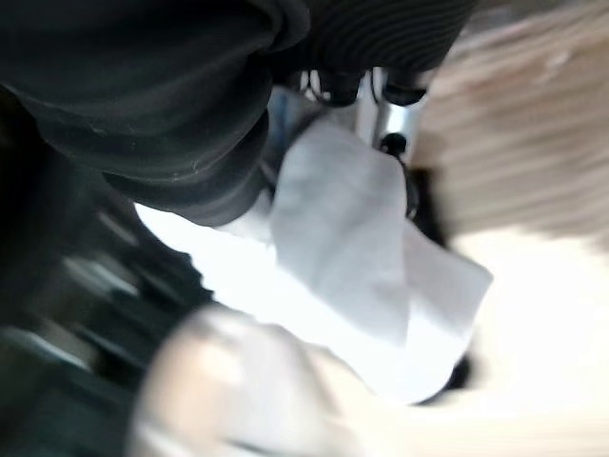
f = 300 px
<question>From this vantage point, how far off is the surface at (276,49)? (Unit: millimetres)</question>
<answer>The depth is 67 millimetres.</answer>
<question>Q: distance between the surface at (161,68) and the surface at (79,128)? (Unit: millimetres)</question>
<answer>Around 30 millimetres.</answer>
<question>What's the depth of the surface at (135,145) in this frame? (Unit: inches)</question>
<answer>The surface at (135,145) sits about 2.6 inches away.</answer>
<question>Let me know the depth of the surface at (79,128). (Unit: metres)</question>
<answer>0.065 metres or so.</answer>
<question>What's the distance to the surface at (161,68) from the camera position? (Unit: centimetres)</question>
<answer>4.9 centimetres from the camera.</answer>
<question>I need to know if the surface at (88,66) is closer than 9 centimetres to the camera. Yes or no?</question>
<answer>yes</answer>
